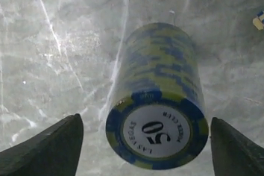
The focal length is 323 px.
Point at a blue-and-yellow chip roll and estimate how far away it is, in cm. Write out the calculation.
Location: (159, 96)
Endpoints: (113, 103), (201, 89)
Size in the image = sqrt((201 - 113)^2 + (103 - 89)^2) = 89 px
Physical size: about 3.5 cm
Distance = focal length * physical size / size in the image = 323 * 3.5 / 89 = 12.7 cm
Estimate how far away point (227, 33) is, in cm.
17.2
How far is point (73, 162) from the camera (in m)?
0.132
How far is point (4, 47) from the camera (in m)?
0.181
